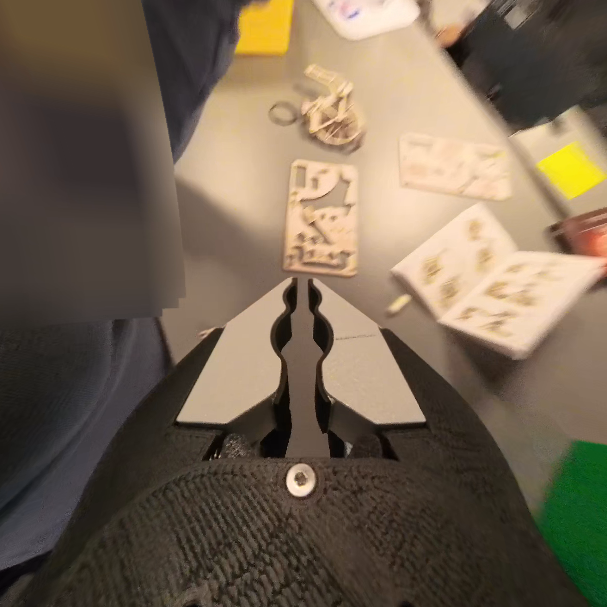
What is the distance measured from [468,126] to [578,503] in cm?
51.8

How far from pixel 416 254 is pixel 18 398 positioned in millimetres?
375

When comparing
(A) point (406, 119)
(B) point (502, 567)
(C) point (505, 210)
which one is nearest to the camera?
(B) point (502, 567)

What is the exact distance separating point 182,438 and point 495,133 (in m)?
0.591

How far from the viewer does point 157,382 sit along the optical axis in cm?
27.5

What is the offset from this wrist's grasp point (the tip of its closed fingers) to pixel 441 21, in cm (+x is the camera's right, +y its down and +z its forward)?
(26.1, -52.0, 32.8)

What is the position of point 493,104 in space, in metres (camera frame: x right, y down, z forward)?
(0.363, -0.382, 0.488)

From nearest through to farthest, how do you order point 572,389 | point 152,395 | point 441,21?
point 152,395 < point 572,389 < point 441,21

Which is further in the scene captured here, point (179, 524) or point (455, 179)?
point (455, 179)

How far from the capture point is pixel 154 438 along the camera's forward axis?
6.1 cm

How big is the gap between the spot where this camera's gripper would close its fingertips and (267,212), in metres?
0.220

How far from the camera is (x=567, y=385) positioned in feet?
1.053

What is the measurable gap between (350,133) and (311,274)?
0.737ft

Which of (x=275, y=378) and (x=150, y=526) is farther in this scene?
(x=275, y=378)

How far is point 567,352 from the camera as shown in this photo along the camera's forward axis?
333 mm

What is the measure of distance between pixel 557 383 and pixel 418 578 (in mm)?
417

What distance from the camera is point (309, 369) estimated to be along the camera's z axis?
293mm

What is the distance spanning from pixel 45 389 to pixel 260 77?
0.479 meters

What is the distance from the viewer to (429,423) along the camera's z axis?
6.4 cm

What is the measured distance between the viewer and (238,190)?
1.124 ft

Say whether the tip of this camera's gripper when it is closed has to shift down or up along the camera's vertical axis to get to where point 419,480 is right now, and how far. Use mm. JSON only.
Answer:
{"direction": "down", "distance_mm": 48}

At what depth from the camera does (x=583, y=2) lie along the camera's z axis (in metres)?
1.776

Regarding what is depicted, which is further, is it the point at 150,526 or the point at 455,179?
the point at 455,179

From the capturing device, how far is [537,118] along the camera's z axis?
447 millimetres

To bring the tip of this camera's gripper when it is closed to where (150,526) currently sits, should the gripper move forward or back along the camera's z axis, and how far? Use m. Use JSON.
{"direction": "back", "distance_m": 0.109}

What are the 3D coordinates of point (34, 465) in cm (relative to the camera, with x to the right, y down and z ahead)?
(-15.9, 9.5, 15.0)

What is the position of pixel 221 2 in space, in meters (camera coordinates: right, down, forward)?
(-0.057, -0.209, 0.176)
